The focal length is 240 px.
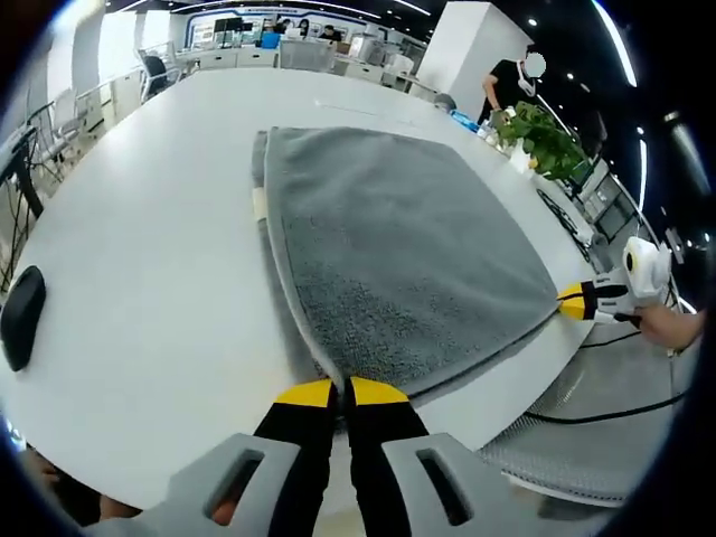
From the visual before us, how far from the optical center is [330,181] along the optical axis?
8.52 inches

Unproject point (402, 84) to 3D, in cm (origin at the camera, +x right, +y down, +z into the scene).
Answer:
(101.2, -356.9, 340.5)

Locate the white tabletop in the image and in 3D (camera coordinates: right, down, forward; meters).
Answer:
(147, 281), at (-0.142, 0.007, 0.121)

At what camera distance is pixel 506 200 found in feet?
1.232

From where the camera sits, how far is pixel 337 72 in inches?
81.36

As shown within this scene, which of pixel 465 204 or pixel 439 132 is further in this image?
pixel 439 132

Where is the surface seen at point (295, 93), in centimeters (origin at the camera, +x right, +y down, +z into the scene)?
(-12.8, -42.8, 44.2)

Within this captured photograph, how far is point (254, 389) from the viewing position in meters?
0.110

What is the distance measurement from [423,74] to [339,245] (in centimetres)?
417.4

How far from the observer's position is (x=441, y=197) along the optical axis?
26.1cm

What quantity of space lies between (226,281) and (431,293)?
145 millimetres

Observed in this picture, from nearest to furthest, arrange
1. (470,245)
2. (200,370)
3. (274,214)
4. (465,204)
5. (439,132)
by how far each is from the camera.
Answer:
(200,370) → (274,214) → (470,245) → (465,204) → (439,132)

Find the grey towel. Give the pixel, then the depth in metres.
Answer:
(403,257), 0.184 metres

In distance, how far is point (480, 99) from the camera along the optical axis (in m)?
2.346

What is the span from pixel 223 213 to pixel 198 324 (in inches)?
3.84

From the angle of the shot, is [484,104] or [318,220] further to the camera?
[484,104]

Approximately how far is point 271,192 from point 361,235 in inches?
3.41

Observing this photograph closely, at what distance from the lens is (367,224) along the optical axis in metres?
0.195

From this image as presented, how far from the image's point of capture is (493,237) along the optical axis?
0.250 meters
